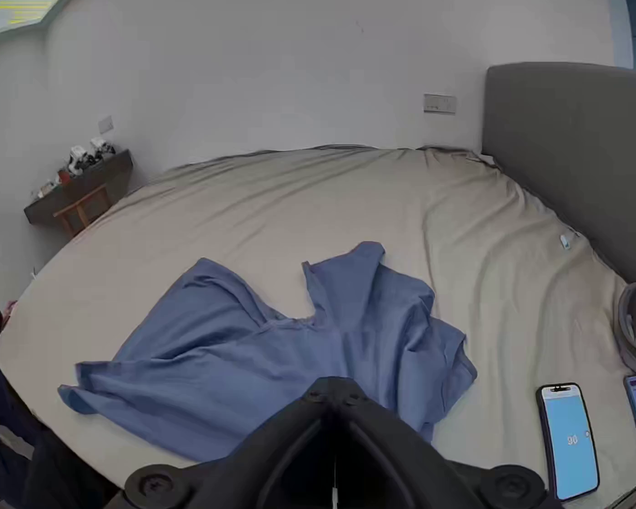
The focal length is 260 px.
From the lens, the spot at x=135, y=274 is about 0.54 metres away.
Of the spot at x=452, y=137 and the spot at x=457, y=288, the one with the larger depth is the spot at x=452, y=137.
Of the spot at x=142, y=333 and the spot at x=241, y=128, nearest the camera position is the spot at x=142, y=333.
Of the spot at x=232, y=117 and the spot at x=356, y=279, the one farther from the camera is the spot at x=232, y=117.
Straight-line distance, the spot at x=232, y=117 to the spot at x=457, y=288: 1.44 metres.
